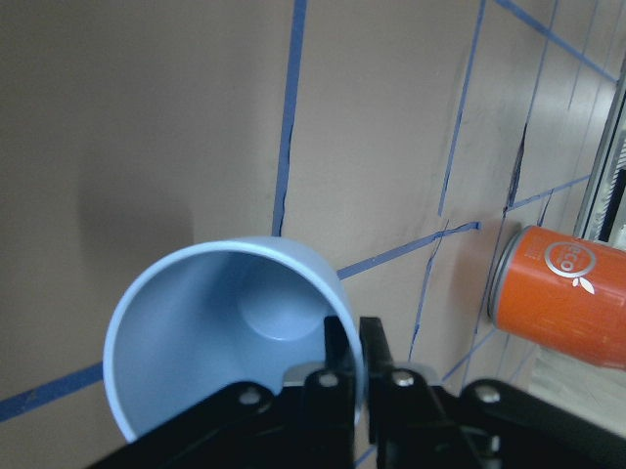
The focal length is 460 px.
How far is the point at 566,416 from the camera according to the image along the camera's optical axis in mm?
97

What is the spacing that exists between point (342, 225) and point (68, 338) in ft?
0.629

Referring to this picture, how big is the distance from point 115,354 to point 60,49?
4.12 inches

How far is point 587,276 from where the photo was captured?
25.58 inches

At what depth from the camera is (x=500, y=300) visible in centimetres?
71.0

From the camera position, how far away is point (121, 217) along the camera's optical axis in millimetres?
193

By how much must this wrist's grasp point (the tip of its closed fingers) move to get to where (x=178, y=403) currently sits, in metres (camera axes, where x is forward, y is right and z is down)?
(0.009, -0.064, 0.024)

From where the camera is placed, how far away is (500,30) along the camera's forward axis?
0.448 m

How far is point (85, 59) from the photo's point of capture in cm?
16.3

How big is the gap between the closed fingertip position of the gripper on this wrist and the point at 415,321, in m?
0.368

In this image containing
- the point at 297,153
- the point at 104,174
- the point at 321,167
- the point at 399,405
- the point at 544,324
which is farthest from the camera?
the point at 544,324

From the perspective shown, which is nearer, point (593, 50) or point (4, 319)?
point (4, 319)

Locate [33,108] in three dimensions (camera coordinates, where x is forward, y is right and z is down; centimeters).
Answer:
(15.5, -9.8, -4.2)

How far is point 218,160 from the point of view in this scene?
0.224m

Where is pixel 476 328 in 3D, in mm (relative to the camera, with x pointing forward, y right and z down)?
(743, 253, 156)

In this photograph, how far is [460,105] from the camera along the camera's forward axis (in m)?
0.426

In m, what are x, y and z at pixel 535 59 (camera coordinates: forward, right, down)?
(0.558, 0.262, -0.213)

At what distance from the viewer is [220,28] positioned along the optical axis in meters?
0.202

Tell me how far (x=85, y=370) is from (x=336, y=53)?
8.35 inches

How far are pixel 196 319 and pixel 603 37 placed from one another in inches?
37.04

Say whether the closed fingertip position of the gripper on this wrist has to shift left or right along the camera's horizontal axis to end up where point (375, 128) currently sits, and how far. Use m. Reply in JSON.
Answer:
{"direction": "right", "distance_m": 0.027}

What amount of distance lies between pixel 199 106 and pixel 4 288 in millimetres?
106

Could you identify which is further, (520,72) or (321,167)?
(520,72)

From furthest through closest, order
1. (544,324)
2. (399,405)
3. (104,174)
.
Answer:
(544,324) > (104,174) > (399,405)

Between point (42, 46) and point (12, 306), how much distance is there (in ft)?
0.309

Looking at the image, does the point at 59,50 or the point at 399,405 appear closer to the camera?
the point at 399,405

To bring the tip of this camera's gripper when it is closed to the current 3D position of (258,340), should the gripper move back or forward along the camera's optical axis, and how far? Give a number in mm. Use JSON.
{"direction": "forward", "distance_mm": 66}
